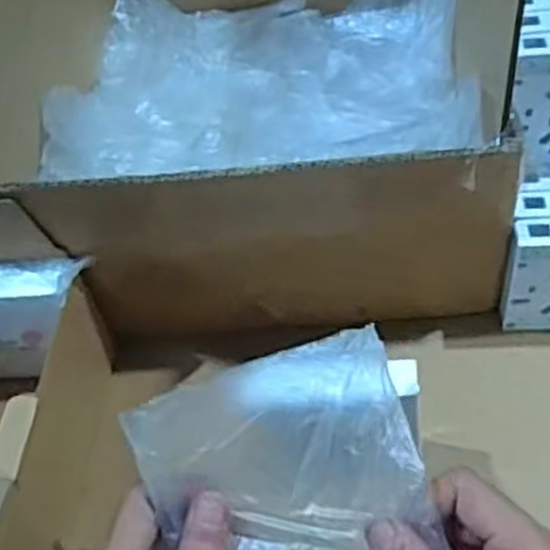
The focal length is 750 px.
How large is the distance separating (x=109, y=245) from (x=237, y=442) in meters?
0.14

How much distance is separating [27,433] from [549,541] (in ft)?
0.79

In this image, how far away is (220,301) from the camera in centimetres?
48.8

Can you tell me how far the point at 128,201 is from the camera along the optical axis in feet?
1.34

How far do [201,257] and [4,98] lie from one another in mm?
151

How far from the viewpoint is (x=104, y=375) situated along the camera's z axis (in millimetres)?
493

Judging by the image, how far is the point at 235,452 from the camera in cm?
35.4

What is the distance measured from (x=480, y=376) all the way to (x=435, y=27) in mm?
241

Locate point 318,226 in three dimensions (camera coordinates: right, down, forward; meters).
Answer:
(0.025, -0.029, 0.426)

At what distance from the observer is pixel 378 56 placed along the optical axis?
575 millimetres

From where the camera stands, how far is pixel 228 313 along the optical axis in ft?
1.64

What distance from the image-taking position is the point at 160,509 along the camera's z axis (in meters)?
0.35

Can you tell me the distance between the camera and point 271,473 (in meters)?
0.35

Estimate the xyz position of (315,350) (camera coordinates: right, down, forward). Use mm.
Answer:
(18, 31, 339)

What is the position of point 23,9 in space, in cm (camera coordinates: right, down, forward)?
(-15.7, -16.6, 45.6)

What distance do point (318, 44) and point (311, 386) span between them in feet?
1.08

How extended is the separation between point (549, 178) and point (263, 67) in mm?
218

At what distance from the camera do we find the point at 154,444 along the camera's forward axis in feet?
1.15
